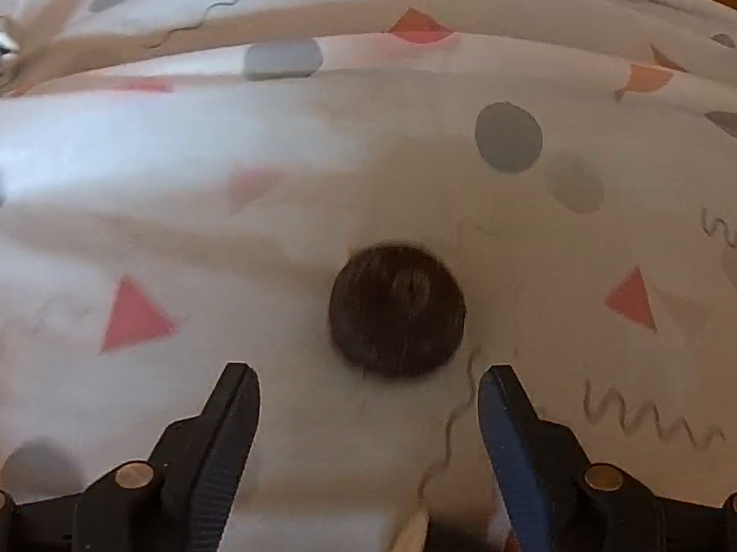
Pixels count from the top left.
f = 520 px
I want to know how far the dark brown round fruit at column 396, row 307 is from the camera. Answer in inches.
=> 5.9 inches or so.
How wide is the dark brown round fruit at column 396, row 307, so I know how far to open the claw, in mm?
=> Around 41 millimetres across.
